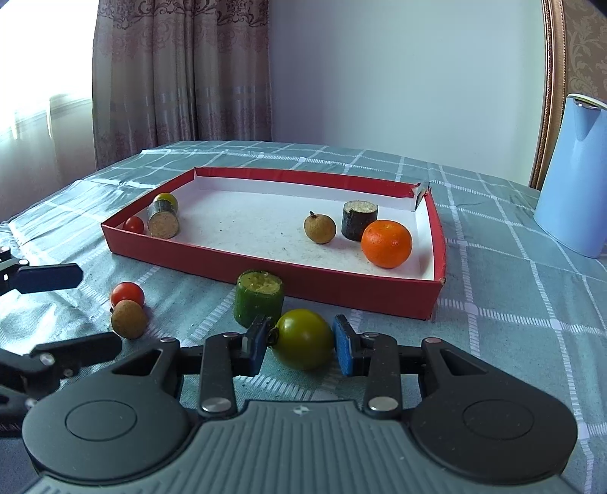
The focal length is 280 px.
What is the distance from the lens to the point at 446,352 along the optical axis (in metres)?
0.078

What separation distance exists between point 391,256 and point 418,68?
99.4 cm

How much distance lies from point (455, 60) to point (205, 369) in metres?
1.141

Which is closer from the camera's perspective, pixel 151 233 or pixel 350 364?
pixel 350 364

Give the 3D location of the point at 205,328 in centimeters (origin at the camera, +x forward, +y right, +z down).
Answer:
(18.0, -6.4, 5.0)

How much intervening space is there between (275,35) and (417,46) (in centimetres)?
68.8

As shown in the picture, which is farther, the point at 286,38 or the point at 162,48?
the point at 286,38

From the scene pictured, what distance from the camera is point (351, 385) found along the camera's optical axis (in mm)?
142

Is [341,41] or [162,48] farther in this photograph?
[341,41]

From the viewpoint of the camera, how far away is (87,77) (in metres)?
0.627

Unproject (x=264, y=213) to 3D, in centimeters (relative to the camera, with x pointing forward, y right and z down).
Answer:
(31.9, -3.9, -4.5)

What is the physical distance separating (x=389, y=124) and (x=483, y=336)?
1050mm

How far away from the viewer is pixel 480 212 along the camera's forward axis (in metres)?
0.342

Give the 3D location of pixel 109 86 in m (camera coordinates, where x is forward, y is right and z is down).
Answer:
(0.682, -0.651, -0.573)

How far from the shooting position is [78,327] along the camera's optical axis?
6.38 inches

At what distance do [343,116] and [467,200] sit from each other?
899mm

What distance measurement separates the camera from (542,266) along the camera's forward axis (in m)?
0.230

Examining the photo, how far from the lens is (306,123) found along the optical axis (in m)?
1.234

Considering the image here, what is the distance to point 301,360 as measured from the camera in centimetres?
12.7

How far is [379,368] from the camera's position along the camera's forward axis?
73mm

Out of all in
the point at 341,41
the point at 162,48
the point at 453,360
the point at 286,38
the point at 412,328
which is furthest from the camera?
the point at 286,38

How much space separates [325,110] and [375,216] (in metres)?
1.077

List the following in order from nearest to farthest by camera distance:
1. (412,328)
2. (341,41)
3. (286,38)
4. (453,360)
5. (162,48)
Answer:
(453,360), (412,328), (162,48), (341,41), (286,38)
